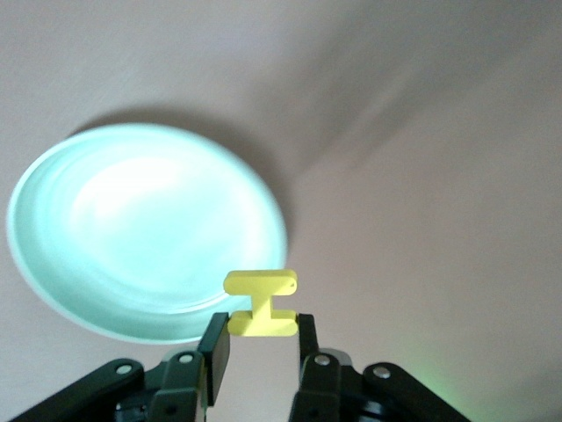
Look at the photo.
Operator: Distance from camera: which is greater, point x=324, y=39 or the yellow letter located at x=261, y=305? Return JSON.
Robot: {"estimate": "point x=324, y=39"}
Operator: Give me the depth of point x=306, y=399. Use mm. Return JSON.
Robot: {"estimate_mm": 89}
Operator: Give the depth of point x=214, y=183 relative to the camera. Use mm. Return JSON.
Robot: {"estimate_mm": 259}
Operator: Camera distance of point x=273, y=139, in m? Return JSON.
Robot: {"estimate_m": 0.252}
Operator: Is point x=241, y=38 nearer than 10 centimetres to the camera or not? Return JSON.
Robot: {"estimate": false}
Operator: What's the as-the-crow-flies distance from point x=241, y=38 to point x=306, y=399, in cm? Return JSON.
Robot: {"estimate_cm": 20.9}
